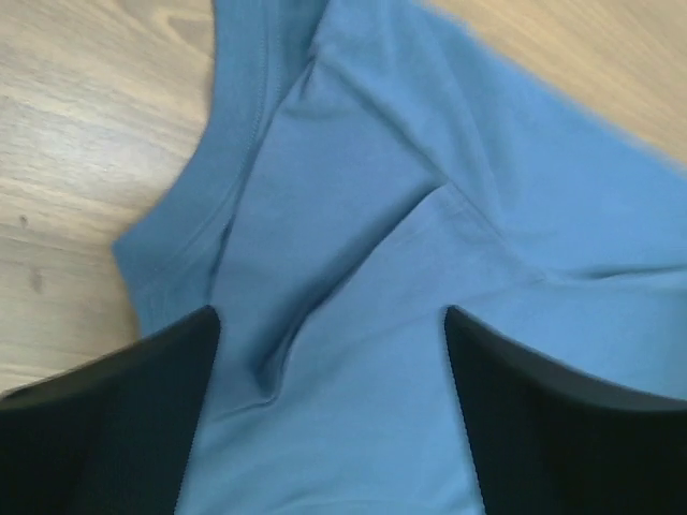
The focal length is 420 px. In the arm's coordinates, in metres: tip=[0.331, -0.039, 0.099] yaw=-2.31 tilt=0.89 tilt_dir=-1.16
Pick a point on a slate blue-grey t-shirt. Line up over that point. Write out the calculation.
Slate blue-grey t-shirt: pixel (382, 176)
Where the gripper would land: (257, 276)
Gap right in the image ≈ 0.078 m
Gap up in the image ≈ 0.057 m
Image right, in the arm's axes = (cos(yaw), sin(yaw)) = (cos(-2.31), sin(-2.31)) = (-0.674, -0.739)
Image up, in the arm's axes = (-sin(yaw), cos(yaw)) = (0.739, -0.674)
Move = gap right · image right + gap up · image up = 0.078 · (-0.674, -0.739) + 0.057 · (0.739, -0.674) = (-0.010, -0.096) m
New position = tip + move = (0.331, -0.039) + (-0.010, -0.096) = (0.321, -0.135) m
Distance to move = √((-0.010)² + (-0.096)²) = 0.097 m
Lined up already (within 0.02 m)? 0.097 ≥ 0.02, so no
